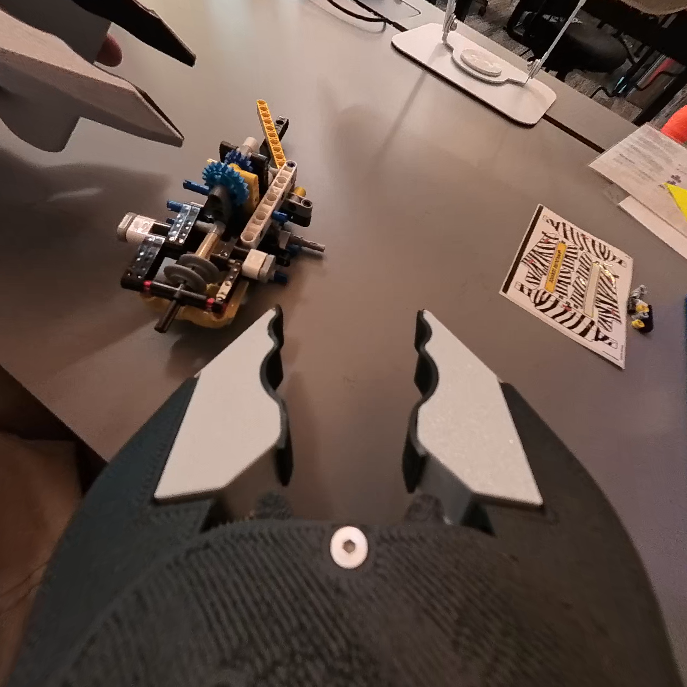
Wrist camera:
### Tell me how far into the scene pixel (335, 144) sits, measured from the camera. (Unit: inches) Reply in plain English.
Pixel (335, 144) has a depth from the camera of 10.7 inches.

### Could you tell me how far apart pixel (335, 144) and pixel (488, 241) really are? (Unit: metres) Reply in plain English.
Measured point to point, pixel (335, 144) and pixel (488, 241) are 0.162 metres apart.

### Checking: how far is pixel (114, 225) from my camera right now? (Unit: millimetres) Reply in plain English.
Pixel (114, 225) has a depth from the camera of 186 millimetres.

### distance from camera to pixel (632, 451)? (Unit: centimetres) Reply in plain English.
Pixel (632, 451) is at a depth of 19.3 centimetres.

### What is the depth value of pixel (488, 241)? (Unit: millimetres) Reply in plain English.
The range from the camera to pixel (488, 241) is 258 millimetres.

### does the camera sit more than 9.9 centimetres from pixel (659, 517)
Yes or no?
Yes.

